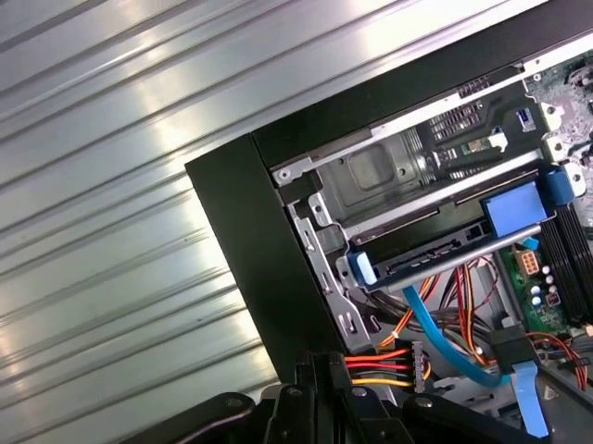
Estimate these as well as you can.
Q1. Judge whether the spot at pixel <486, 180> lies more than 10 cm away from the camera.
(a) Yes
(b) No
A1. a

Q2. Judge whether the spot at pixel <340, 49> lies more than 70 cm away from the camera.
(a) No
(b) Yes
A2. a

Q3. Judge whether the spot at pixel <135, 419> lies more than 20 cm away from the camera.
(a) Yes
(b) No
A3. a

